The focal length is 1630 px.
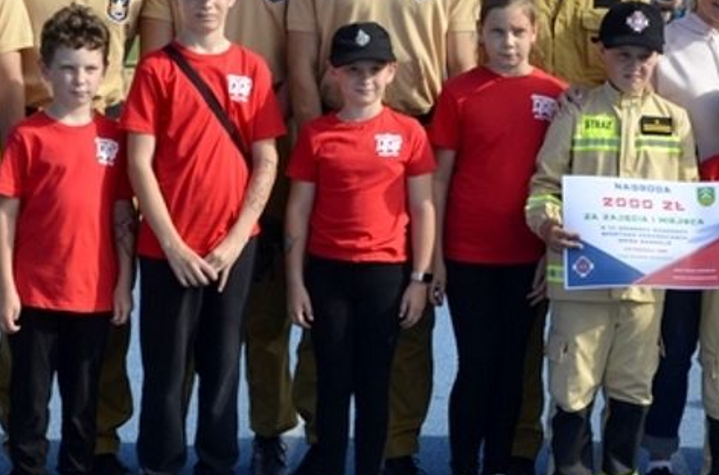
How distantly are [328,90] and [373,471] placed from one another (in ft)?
4.69

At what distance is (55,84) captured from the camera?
5.77 m

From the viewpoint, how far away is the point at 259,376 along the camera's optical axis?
261 inches

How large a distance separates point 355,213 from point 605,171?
0.90 metres

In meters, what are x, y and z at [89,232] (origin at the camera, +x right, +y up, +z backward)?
(-0.93, 0.02, -5.80)

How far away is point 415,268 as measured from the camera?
5.94 meters

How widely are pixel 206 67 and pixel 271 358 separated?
4.52 feet

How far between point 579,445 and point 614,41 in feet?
4.82

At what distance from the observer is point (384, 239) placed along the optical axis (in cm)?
587

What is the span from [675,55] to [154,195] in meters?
1.99

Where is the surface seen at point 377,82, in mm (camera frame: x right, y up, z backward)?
(61, 548, -5792)

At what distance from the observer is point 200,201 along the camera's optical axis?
19.0ft

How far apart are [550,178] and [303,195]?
88cm

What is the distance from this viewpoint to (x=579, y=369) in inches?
229

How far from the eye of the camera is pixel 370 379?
237 inches

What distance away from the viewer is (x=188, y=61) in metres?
5.78

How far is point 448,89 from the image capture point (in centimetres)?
601

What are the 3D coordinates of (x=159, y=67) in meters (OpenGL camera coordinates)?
(-0.69, 0.59, -5.75)
